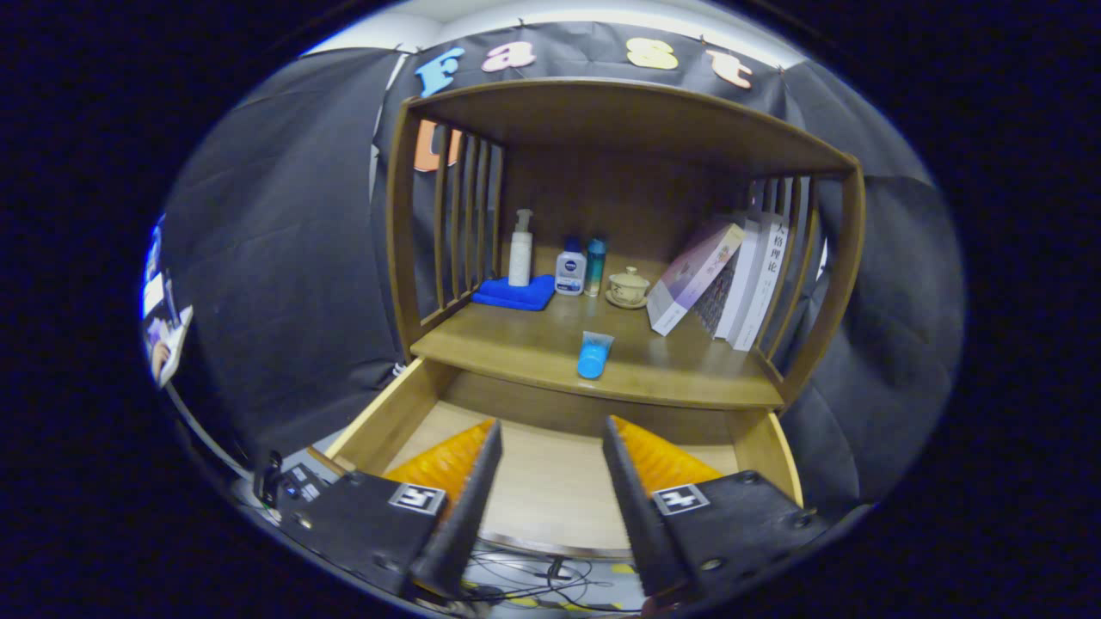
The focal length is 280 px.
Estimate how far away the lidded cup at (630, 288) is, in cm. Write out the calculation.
Physical size: about 8.2 cm
Endpoints: (607, 284), (648, 291)
Size in pixels = sqrt((648 - 607)^2 + (291 - 284)^2) = 42 px
Depth = focal length * physical size / size in pixels = 280 * 8.2 / 42 = 54.7 cm
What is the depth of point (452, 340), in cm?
37.2
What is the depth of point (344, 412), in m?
0.942
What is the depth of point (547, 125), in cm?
33.5
